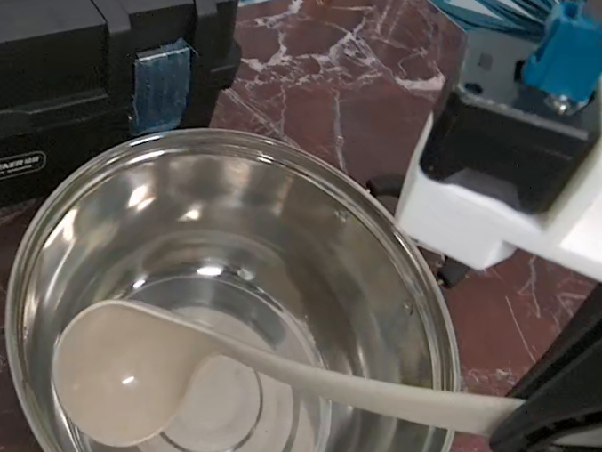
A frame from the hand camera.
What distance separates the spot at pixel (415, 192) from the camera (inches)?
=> The spot at pixel (415, 192) sits about 6.5 inches away.
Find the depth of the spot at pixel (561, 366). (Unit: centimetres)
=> 21.6 centimetres, roughly.
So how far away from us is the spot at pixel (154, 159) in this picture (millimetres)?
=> 404 millimetres or so.
